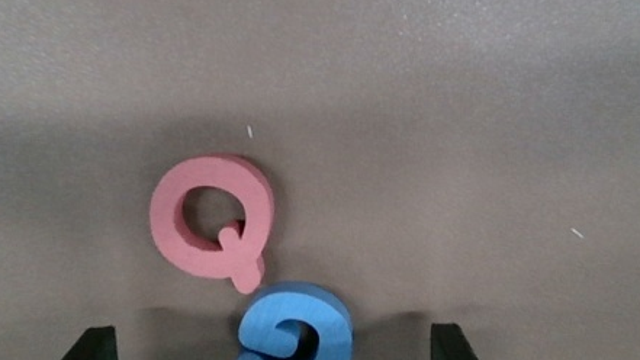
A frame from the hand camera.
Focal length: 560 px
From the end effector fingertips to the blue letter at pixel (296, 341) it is 0.014 m.
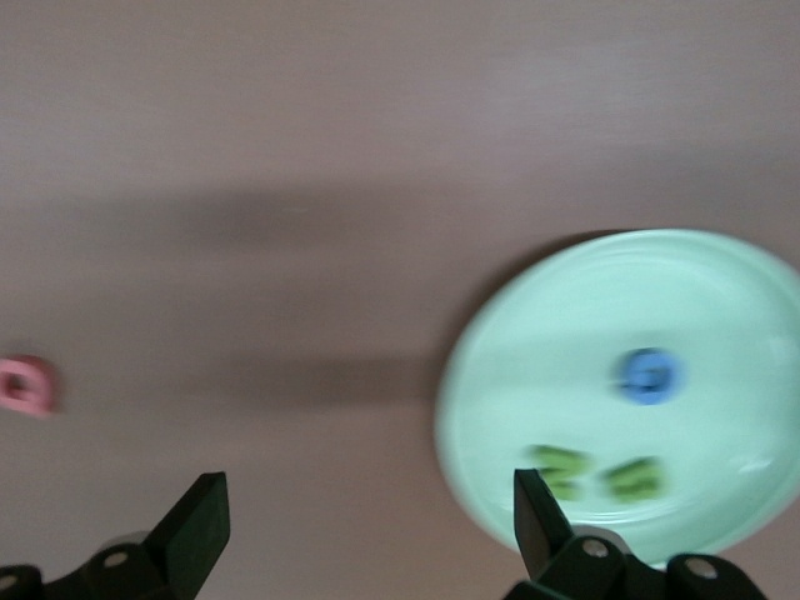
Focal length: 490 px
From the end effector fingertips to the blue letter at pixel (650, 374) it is 0.178 m.
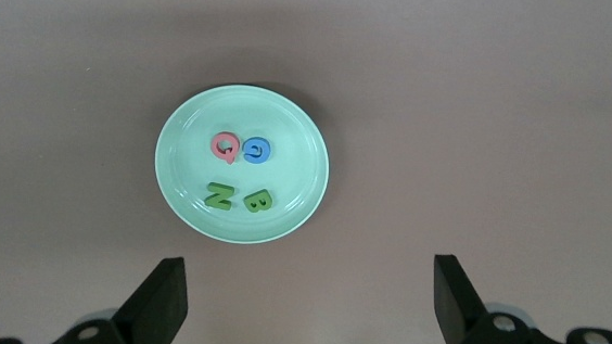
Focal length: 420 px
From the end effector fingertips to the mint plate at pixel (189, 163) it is 0.375 m.
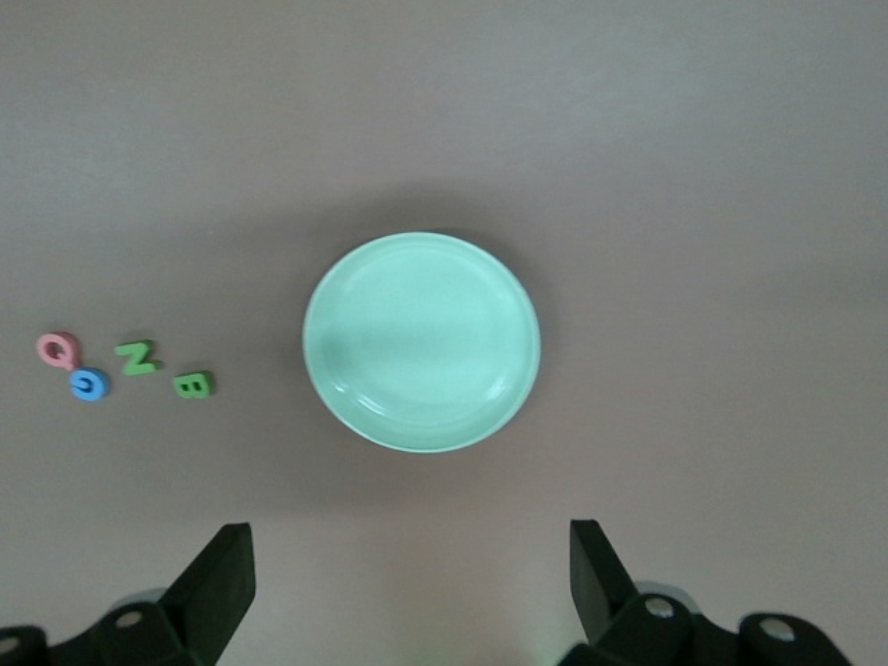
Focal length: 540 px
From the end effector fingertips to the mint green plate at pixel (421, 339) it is 0.315 m.
